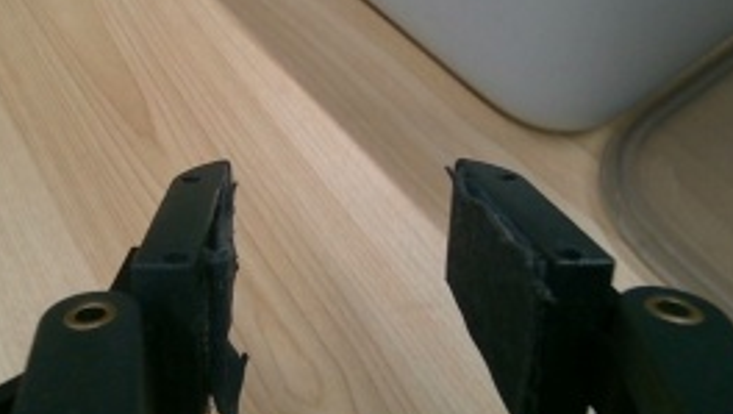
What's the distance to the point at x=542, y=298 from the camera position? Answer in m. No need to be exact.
roughly 0.07 metres
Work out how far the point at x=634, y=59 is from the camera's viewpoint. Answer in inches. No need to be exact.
roughly 7 inches
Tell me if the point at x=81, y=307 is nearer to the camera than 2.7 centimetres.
no
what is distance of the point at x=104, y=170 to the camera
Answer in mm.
roughly 195 millimetres
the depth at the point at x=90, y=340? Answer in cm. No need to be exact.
roughly 6 centimetres
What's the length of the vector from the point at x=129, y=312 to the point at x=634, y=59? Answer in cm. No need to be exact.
roughly 15 centimetres
